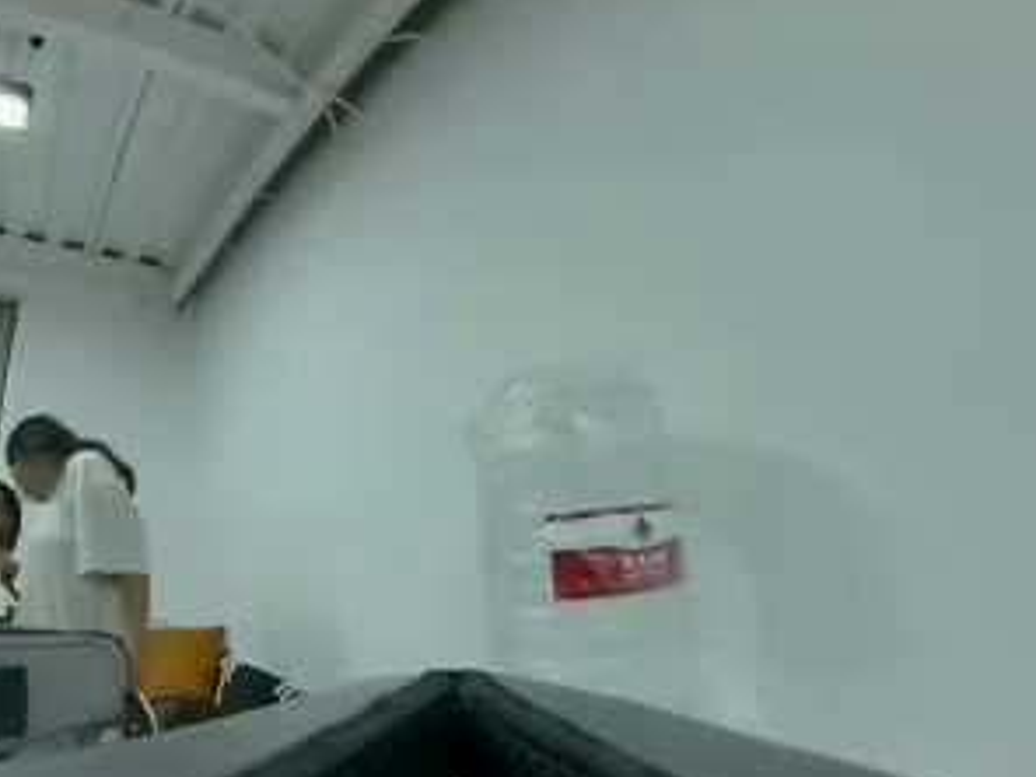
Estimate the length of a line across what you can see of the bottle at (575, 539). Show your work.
Actual span ≈ 24.7 cm
Opposite edges: (481, 549), (680, 529)
Span in pixels = √((680 - 481)² + (549 - 529)²) = 200 px
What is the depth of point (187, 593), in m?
2.522
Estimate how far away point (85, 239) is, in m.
2.642
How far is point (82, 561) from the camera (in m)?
1.017
